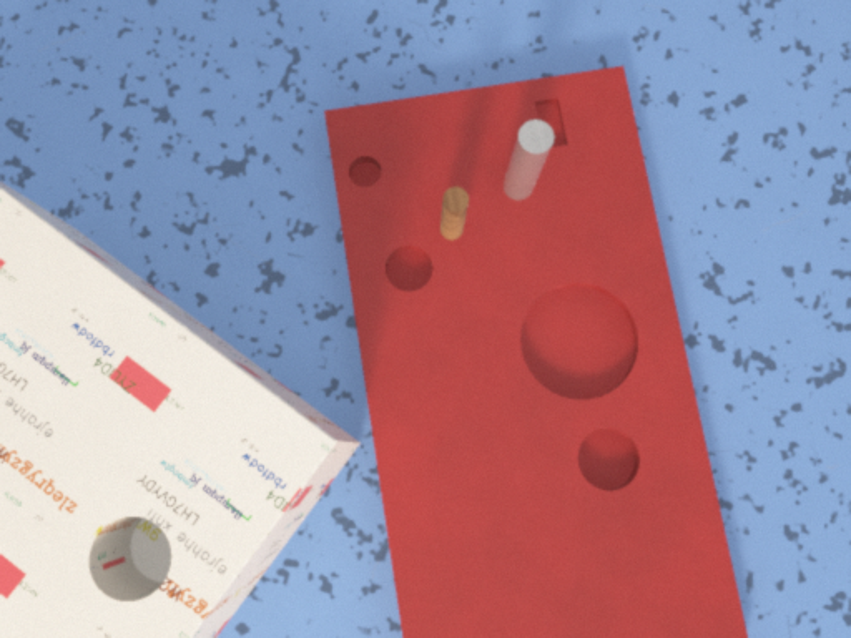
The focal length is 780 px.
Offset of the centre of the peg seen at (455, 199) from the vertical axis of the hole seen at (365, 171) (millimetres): 37
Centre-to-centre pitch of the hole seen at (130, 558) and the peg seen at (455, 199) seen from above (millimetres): 133
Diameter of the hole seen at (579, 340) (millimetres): 41
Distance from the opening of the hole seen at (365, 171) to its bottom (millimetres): 6
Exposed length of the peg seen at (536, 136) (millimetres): 44
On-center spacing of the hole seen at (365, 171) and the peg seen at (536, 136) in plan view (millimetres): 55
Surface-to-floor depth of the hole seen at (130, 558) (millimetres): 28
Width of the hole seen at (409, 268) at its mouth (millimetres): 17
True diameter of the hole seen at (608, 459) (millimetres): 21
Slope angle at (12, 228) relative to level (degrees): 0
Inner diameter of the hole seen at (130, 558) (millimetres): 20
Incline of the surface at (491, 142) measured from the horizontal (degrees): 0
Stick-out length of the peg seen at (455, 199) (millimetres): 33
